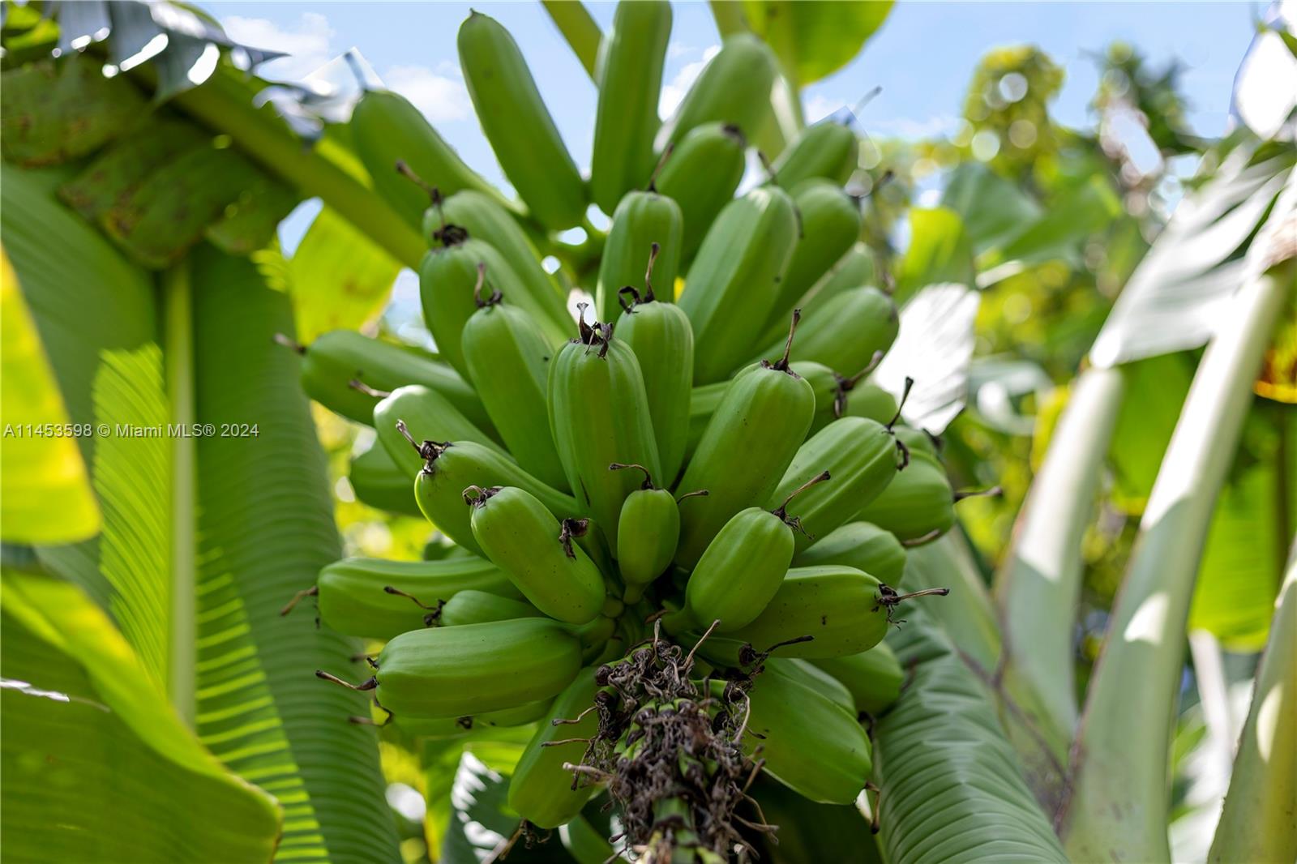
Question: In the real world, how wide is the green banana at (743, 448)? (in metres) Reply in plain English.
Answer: Measured across, the green banana at (743, 448) comes to 0.036m.

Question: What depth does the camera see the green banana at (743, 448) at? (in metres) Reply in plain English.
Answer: From the viewpoint of this photo, the green banana at (743, 448) is 0.647m away.

